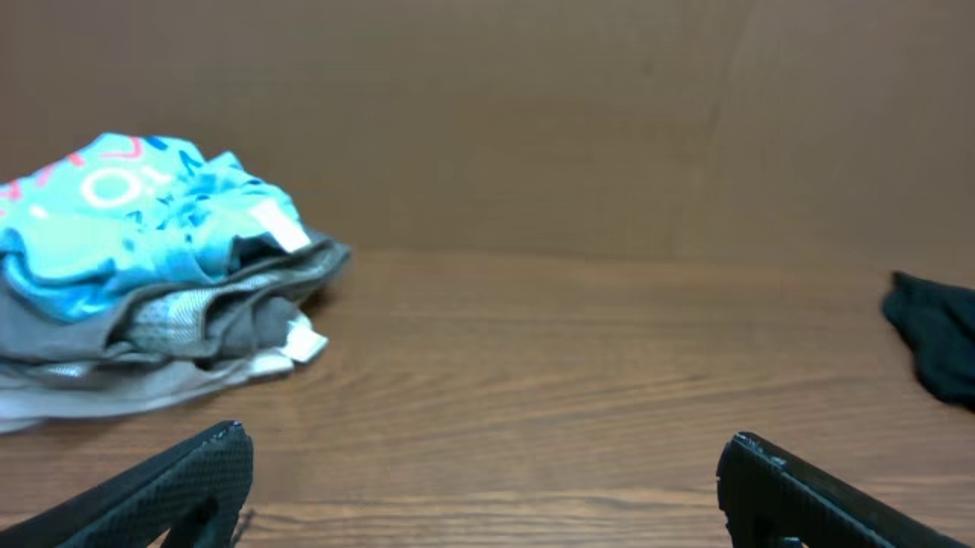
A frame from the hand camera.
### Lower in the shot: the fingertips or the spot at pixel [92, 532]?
In the shot, the spot at pixel [92, 532] appears lower than the fingertips.

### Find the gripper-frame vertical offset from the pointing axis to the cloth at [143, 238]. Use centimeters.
You'd move 4.8 centimeters down.

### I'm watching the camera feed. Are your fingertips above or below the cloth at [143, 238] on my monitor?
The fingertips appear below the cloth at [143, 238] in the photo.

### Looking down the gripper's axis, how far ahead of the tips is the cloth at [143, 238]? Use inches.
Looks like 9.1 inches.

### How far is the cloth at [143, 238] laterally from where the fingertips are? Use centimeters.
Roughly 22.8 centimeters to the left.

